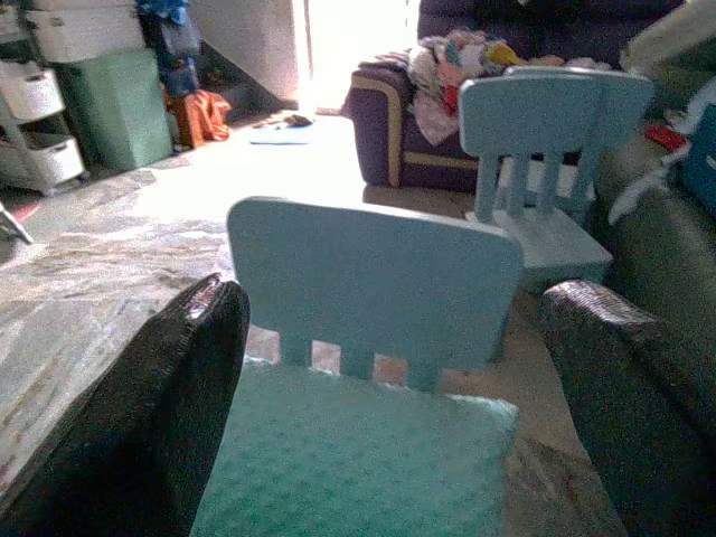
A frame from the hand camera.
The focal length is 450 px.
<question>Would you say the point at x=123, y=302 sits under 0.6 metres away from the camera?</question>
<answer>nope</answer>
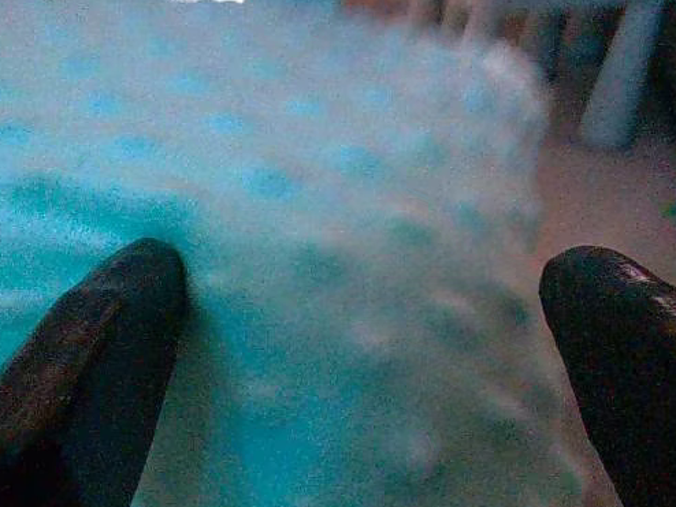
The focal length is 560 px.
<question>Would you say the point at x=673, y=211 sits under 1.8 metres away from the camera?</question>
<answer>yep</answer>
